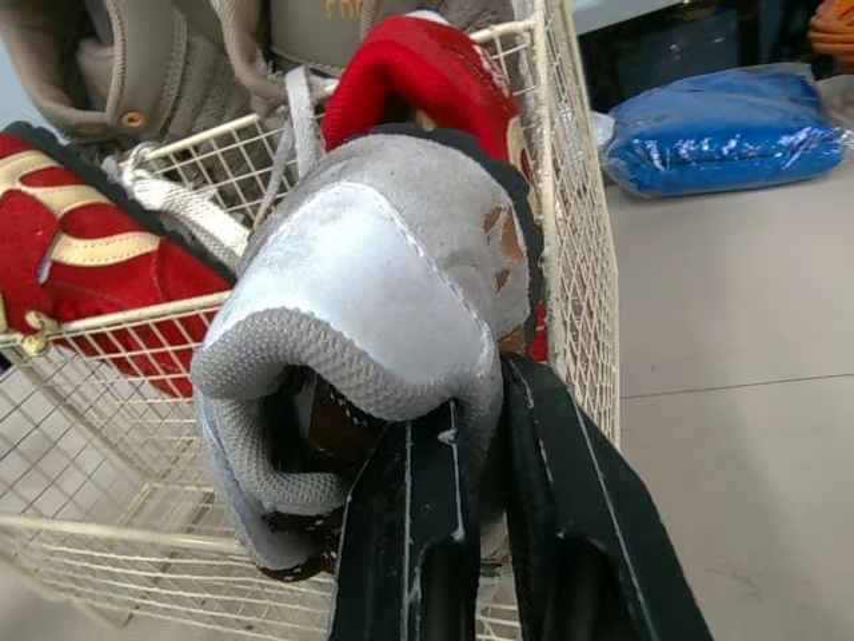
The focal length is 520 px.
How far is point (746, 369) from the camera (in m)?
0.25
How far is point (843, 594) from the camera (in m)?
0.17
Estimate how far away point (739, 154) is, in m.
0.38
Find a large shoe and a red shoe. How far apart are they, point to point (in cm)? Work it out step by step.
Large shoe: at (380, 290), depth ≈ 6.2 cm
Red shoe: at (82, 254), depth ≈ 19.3 cm
Gap in the image plane ≈ 12.5 cm
Depth gap = 19.3 − 6.2 = 13.1 cm
Straight-line distance = √(gap in the image plane² + depth gap²) = √(12.5² + 13.1²) = 18.1 cm
